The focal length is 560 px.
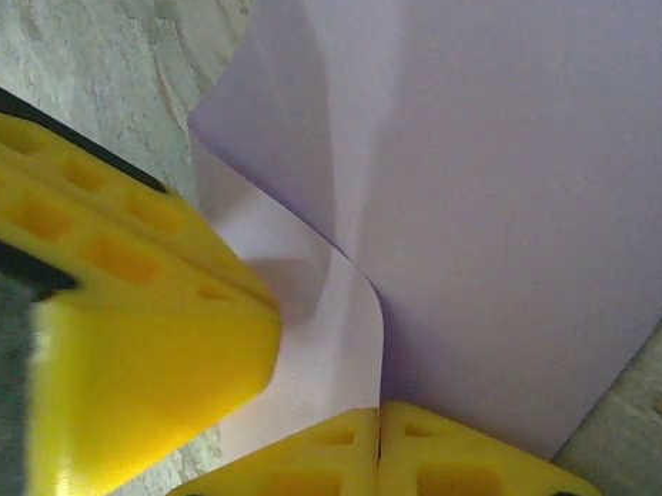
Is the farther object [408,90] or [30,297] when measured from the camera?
[408,90]

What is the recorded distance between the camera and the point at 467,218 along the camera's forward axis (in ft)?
0.28

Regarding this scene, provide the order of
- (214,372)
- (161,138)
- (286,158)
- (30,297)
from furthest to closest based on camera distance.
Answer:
1. (161,138)
2. (286,158)
3. (214,372)
4. (30,297)

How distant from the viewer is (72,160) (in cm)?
9.7

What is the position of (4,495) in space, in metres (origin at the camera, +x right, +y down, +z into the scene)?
(-0.041, 0.031, 0.074)

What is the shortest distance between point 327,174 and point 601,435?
6.3 cm

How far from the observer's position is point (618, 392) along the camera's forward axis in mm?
71

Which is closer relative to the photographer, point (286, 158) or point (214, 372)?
point (214, 372)

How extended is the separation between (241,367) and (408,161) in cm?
4.3

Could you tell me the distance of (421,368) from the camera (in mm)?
93

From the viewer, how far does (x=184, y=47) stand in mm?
136

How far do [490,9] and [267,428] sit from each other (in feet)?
0.30

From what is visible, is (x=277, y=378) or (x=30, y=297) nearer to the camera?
(x=30, y=297)

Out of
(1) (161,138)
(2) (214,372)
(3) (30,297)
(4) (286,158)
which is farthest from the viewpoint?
(1) (161,138)

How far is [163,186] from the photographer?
109mm

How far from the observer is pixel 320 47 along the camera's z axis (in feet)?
0.35

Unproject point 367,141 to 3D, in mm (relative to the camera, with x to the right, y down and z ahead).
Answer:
(7, -19, 99)

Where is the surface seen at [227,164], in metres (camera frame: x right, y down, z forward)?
(-0.023, -0.019, 0.126)

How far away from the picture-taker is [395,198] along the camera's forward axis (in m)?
0.10

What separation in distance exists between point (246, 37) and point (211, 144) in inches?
1.00

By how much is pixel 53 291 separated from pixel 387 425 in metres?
0.05

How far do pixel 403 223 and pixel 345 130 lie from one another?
0.070 ft

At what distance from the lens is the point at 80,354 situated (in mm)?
69
